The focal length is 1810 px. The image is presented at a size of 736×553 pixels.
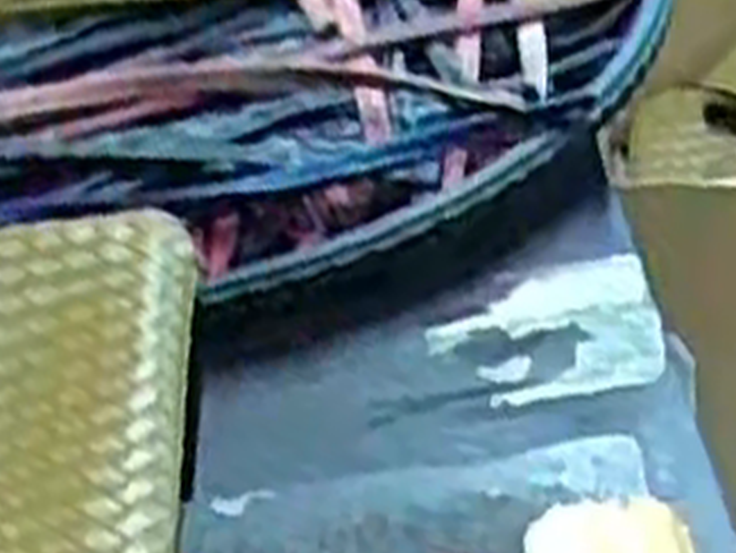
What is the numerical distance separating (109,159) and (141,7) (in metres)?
0.09

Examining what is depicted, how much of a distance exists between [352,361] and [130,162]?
129mm

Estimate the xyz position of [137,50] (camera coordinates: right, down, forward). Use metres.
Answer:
(-0.090, -0.089, 0.732)

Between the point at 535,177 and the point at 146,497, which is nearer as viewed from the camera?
the point at 146,497

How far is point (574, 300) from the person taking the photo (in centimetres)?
64.2

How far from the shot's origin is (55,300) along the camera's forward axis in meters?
0.61

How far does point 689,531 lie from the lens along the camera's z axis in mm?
524

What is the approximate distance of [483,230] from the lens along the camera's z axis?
0.66 metres

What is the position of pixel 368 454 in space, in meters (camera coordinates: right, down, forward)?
(0.000, 0.058, 0.592)

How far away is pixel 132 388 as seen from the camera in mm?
574

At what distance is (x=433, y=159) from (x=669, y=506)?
19.2cm

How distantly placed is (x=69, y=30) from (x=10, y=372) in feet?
0.71

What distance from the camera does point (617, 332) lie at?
0.63 meters

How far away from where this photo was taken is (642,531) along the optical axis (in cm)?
51.2

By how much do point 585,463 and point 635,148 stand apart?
2.070 feet

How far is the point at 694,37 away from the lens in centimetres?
117.1

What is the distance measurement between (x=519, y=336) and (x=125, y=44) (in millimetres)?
211

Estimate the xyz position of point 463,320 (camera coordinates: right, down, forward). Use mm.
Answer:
(34, 16, 644)

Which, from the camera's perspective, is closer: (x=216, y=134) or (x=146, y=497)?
(x=146, y=497)

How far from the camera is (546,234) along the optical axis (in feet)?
2.20
